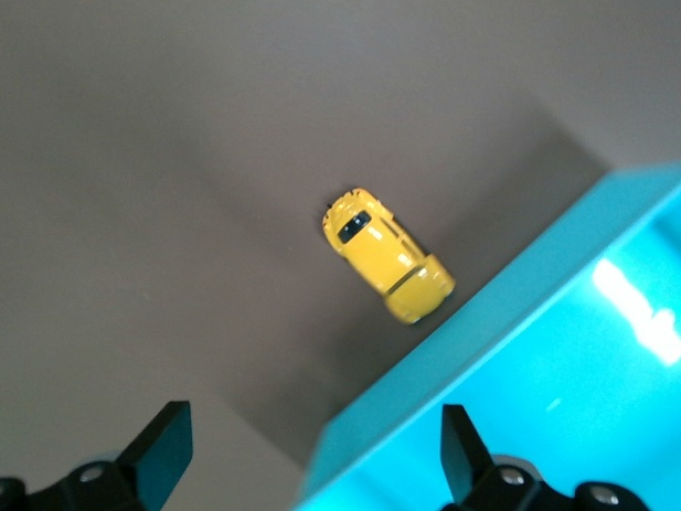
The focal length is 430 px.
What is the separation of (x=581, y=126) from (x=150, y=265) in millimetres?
334

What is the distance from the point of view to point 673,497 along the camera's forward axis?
0.324m

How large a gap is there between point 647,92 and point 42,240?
459 millimetres

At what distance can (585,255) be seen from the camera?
22.3cm

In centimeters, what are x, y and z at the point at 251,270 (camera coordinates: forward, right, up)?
(33.4, -6.9, -1.2)

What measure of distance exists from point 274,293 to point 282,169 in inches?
3.76

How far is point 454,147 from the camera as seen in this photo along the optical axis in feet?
0.984

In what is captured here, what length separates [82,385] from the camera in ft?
1.213

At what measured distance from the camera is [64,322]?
0.358 meters

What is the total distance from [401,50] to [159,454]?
27.4 cm

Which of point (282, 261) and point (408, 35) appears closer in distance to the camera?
point (408, 35)

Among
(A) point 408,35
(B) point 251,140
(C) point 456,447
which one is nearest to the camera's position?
(C) point 456,447

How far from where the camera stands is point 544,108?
0.289 metres

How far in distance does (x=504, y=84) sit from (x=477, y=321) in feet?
0.530

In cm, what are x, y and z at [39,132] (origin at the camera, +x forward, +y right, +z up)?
(32.4, -22.8, 9.3)

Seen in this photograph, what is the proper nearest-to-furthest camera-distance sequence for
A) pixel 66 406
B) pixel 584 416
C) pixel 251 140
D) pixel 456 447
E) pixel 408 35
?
pixel 456 447 → pixel 408 35 → pixel 251 140 → pixel 584 416 → pixel 66 406

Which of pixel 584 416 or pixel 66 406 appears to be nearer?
pixel 584 416

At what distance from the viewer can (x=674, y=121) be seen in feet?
0.928

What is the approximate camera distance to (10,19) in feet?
1.011

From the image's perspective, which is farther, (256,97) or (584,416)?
(584,416)

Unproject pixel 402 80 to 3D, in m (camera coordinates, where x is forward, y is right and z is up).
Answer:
(0.293, 0.043, 0.121)

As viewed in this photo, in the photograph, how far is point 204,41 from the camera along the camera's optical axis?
0.982ft

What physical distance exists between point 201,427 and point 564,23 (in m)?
0.413
